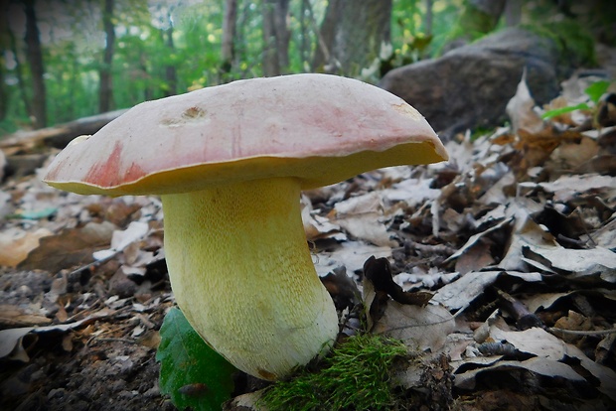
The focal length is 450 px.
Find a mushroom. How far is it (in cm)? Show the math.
Location: (249, 197)
Endpoints: (169, 265), (381, 89)
Apparent size = √((381 - 169)² + (265 - 89)²) = 276 px
Real size ≈ 8.2 cm
Distance from the camera = focal length × real size / apparent size = 450 × 8.2 / 276 = 13.4 cm
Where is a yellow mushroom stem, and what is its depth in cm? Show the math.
Location: (249, 275)
Endpoints: (206, 190), (293, 366)
Apparent size = √((293 - 206)² + (366 - 190)²) = 196 px
Real size ≈ 6.3 cm
Distance from the camera = focal length × real size / apparent size = 450 × 6.3 / 196 = 14.5 cm
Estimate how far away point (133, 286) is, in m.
0.203
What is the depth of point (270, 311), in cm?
14.1
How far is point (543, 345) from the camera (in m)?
0.140
